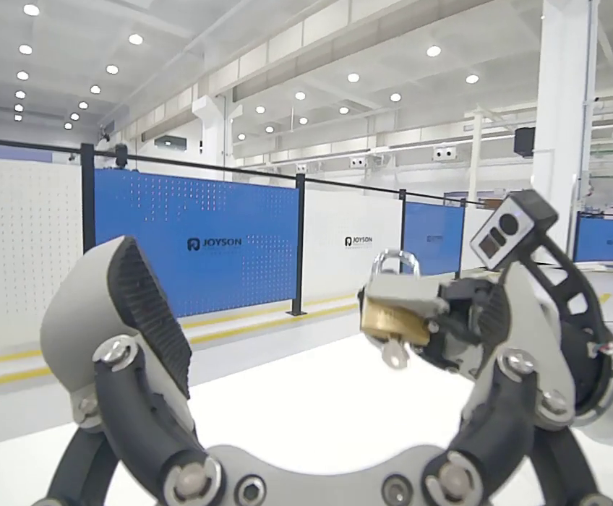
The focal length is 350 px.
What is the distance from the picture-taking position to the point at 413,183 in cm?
710.9

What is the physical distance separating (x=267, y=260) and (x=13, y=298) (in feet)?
4.954

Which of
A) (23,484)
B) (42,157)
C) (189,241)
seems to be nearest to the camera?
(23,484)

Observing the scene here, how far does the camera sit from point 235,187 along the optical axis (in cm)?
247.9

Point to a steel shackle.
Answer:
(397,262)

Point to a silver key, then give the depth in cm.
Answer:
(397, 354), 23.1 cm

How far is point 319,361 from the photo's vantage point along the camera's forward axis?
0.628m

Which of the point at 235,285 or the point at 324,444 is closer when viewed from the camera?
the point at 324,444

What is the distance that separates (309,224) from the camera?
2.935m

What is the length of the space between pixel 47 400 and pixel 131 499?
1587 mm

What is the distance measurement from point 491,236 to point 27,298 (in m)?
2.227

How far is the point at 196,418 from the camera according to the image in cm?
45.3

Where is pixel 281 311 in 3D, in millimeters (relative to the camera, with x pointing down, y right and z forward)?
(485, -207, 2922)

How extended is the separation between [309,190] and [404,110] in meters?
5.607

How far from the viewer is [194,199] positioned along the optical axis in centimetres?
230.8

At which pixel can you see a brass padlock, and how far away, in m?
(392, 319), 0.218 m

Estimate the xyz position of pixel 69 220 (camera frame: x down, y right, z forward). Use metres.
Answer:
(-0.171, -1.255, 1.894)

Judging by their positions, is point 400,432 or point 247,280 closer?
point 400,432

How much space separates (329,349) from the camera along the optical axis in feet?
2.227

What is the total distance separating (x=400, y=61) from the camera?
6898mm
